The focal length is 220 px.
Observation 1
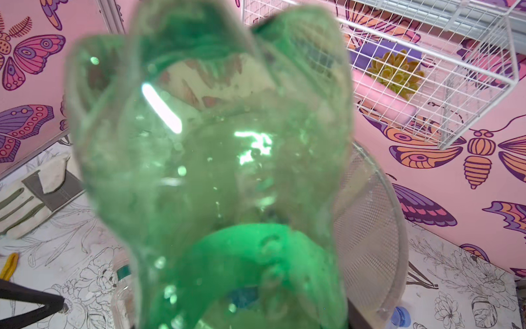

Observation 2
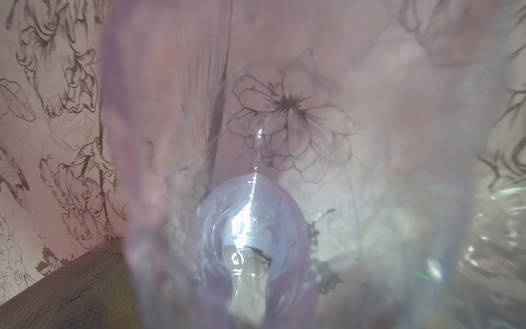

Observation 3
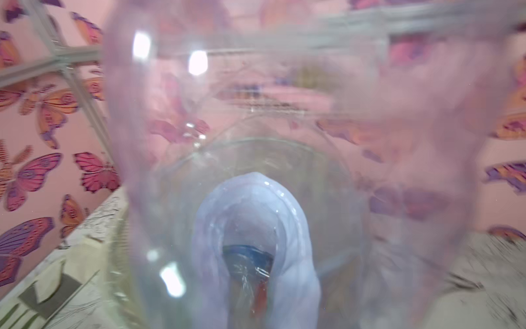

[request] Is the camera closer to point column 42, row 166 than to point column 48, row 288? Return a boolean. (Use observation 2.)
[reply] false
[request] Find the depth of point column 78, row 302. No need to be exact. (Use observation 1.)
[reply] around 38 cm
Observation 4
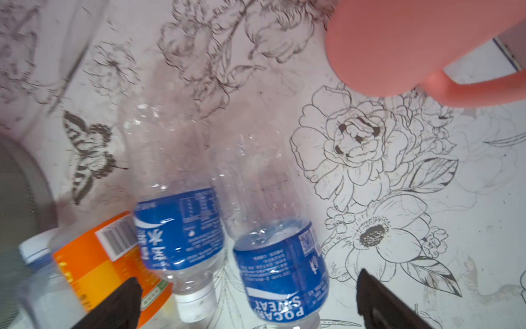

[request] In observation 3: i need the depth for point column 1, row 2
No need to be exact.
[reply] around 48 cm
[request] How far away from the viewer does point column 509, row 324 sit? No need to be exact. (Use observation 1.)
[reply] around 48 cm
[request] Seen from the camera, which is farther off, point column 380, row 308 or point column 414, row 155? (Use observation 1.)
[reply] point column 414, row 155
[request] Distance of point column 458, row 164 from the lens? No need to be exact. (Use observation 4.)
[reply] around 20 cm
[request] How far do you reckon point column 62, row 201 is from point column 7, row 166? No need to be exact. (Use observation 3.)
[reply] around 16 cm
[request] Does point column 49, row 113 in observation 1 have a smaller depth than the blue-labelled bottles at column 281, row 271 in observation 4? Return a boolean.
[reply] false
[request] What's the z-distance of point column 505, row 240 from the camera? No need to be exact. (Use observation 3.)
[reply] around 48 cm
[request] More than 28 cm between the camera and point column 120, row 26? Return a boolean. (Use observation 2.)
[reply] false
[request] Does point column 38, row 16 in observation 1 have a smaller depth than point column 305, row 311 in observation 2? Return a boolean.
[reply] false
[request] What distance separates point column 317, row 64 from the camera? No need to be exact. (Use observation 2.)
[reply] around 10 cm
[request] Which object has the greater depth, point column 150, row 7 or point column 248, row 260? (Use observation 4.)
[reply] point column 150, row 7
